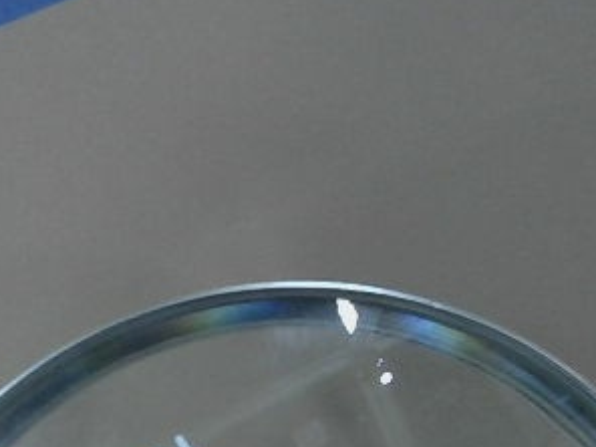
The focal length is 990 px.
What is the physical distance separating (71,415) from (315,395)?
57mm

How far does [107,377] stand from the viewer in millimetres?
225

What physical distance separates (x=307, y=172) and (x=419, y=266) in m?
0.04

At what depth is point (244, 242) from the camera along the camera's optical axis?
0.26 meters

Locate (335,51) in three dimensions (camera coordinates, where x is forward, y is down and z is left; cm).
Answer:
(26.5, -4.5, -1.0)

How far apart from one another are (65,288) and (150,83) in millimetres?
58

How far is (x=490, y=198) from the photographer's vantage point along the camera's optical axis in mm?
259

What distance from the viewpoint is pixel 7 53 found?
10.40 inches

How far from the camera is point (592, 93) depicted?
0.26 meters

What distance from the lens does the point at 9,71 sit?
263 millimetres

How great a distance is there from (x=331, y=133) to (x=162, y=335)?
7.7cm

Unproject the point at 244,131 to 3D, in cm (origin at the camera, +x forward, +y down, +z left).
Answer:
(26.1, -2.4, 1.4)

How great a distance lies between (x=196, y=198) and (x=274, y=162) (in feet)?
0.07

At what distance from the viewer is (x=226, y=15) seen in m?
0.27

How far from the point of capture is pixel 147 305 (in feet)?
0.84

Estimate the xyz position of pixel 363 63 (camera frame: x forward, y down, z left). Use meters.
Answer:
(0.264, -0.042, -0.017)

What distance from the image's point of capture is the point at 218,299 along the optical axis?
21.3 centimetres

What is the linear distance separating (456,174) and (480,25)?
0.04 meters
